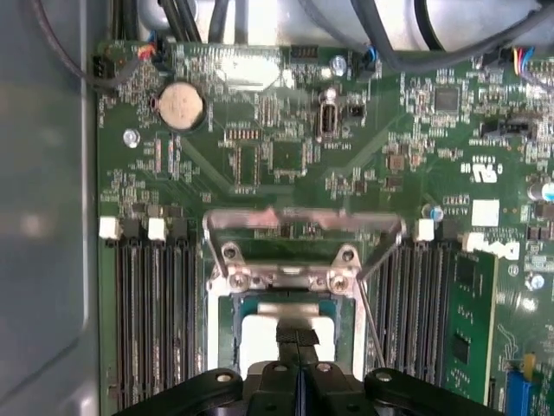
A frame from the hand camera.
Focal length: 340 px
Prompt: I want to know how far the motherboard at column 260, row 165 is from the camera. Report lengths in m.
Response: 0.161 m

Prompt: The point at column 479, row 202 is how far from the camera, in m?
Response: 0.165 m

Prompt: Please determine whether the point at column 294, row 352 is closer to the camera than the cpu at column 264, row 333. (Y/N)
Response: Y

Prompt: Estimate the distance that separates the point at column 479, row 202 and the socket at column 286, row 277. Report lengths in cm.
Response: 10.0 cm

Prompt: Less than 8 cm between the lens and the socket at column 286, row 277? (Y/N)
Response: N

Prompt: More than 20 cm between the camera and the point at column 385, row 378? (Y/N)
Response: N

